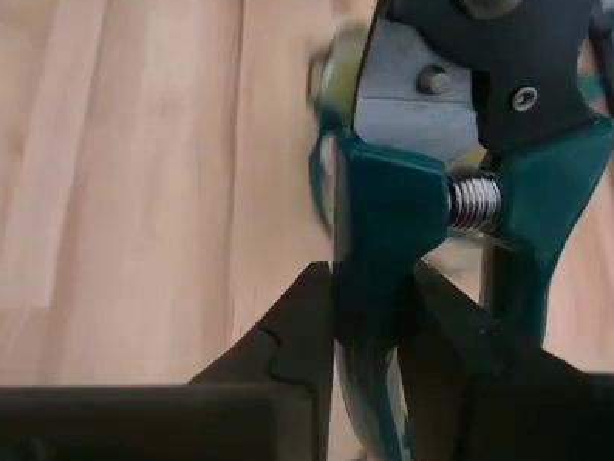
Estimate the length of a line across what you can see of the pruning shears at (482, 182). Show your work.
Actual size ≈ 5.0 cm
Edge pixels: (332, 203), (605, 166)
Size in the image = √((605 - 332)² + (203 - 166)²) = 275 px
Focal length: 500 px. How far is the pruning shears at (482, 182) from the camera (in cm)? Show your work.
Depth = focal length · actual size / size in the image = 500 · 5.0 / 275 = 9.1 cm
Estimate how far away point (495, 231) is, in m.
0.10
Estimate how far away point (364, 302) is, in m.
0.10
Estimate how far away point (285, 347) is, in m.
0.07
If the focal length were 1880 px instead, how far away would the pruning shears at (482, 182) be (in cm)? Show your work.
Depth = focal length · actual size / size in the image = 1880 · 5.0 / 275 = 34.2 cm
